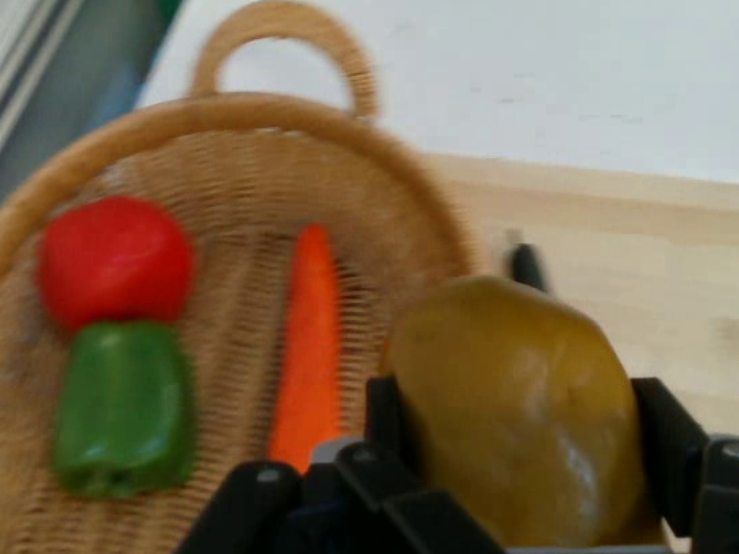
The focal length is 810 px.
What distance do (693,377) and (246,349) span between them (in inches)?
9.49

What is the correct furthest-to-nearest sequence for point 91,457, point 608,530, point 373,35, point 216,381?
point 373,35 > point 216,381 > point 91,457 > point 608,530

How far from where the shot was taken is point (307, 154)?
45.0cm

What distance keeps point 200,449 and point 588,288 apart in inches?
9.20

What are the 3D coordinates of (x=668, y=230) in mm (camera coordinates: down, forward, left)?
(-28, 490, -177)

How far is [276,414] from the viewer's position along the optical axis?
40.9 centimetres

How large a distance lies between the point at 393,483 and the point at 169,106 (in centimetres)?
33.9

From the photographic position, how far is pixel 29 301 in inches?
15.99

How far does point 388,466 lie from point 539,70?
47.7 centimetres

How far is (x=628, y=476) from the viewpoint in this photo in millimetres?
155

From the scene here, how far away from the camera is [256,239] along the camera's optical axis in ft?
1.525

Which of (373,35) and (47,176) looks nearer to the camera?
(47,176)

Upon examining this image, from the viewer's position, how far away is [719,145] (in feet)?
1.712

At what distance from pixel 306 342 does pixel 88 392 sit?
0.341 ft

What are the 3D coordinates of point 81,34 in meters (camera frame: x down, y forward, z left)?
(-0.191, 0.646, 0.226)

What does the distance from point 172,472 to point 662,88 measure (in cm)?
39.7

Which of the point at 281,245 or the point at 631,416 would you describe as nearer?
the point at 631,416

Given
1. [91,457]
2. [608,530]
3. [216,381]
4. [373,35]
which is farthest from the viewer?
[373,35]

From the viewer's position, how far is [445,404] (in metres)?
0.160

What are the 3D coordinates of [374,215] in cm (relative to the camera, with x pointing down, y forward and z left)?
(-3.4, 44.9, -0.3)

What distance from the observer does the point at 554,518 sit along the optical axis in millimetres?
146

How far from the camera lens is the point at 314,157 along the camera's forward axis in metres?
0.450

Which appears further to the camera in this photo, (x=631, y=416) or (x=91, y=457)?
(x=91, y=457)
